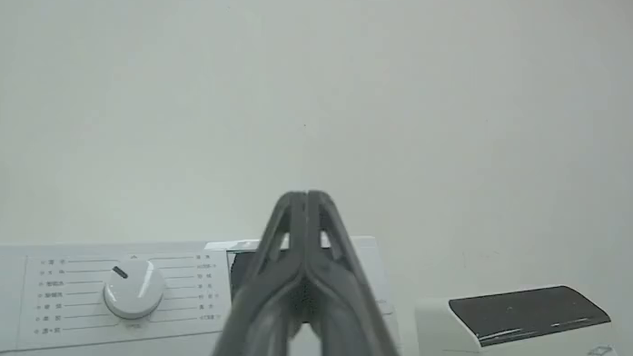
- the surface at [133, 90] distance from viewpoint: 881 millimeters
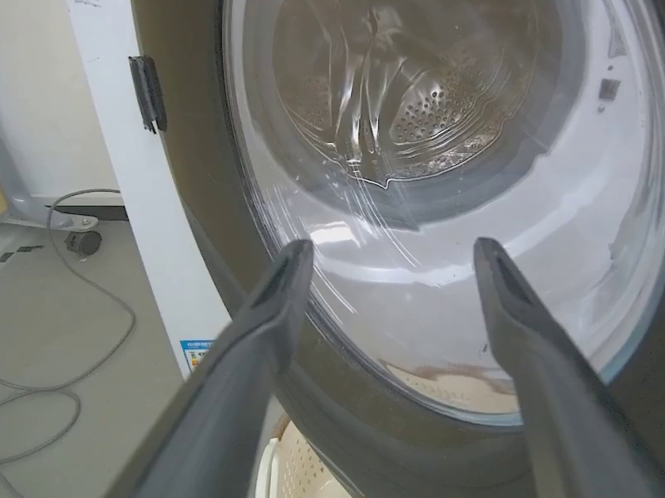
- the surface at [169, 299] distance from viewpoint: 533 millimeters
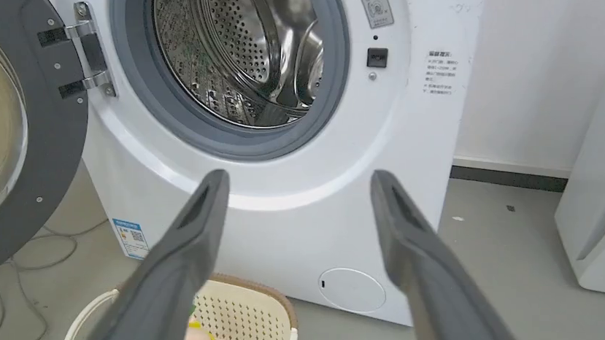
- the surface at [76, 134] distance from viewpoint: 506 millimeters
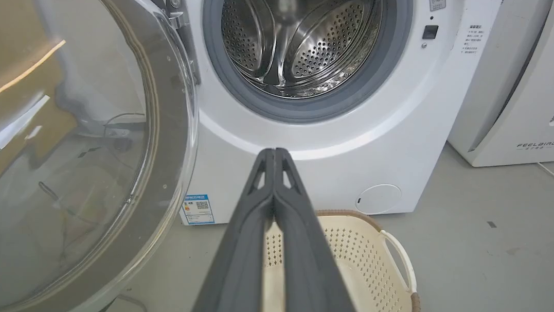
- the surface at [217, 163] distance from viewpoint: 530 millimeters
